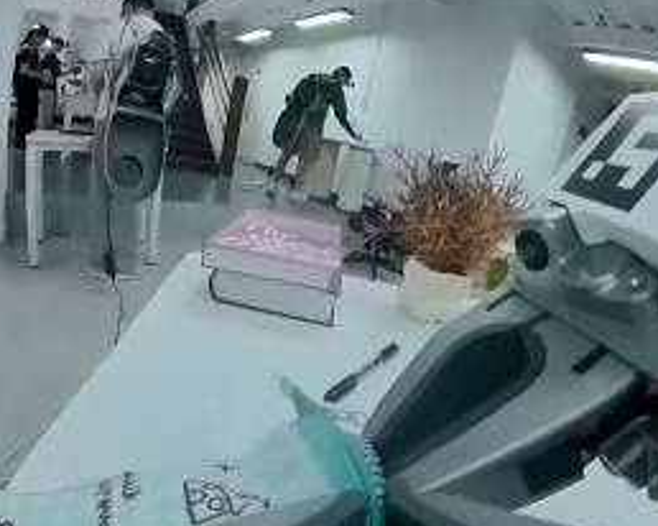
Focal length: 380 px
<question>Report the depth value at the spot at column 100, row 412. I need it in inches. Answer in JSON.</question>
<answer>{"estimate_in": 10.1}</answer>
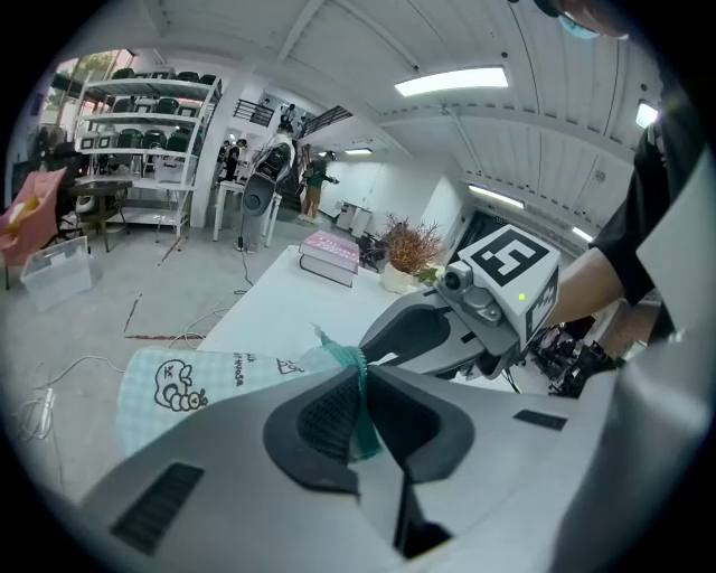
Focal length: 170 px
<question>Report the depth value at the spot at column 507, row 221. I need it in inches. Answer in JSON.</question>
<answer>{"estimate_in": 136.0}</answer>
